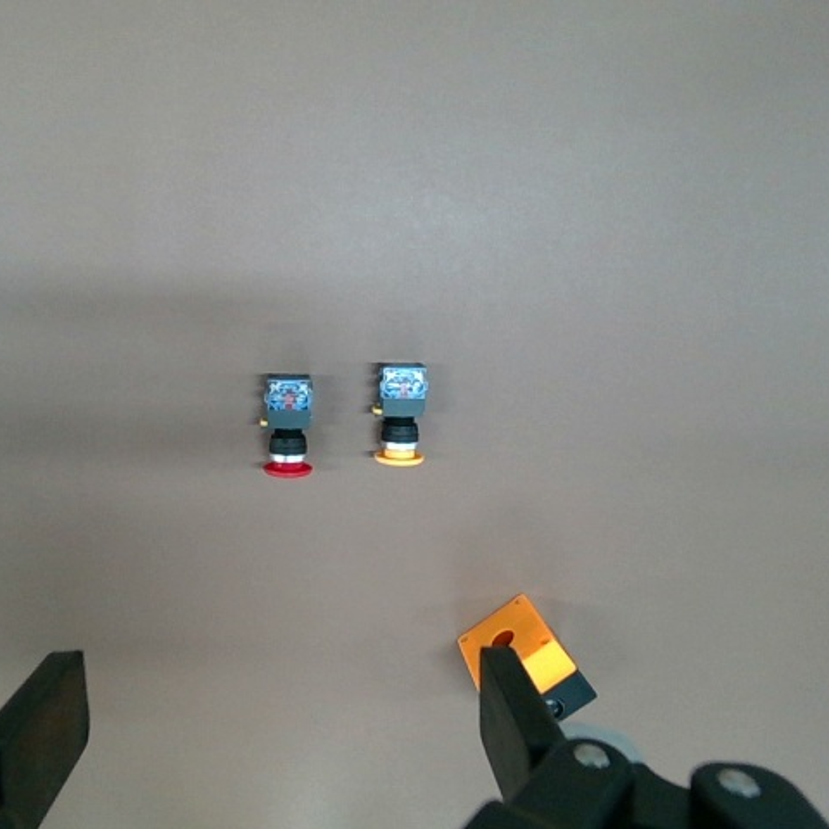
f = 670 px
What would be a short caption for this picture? Small switch parts on a plain grey surface
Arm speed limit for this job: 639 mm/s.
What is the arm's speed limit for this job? 639 mm/s
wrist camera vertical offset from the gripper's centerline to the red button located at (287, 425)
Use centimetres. Up by 1.3cm
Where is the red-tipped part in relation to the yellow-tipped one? The red-tipped part is next to the yellow-tipped one, just to its left.
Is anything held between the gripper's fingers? No, nothing is clearly gripped
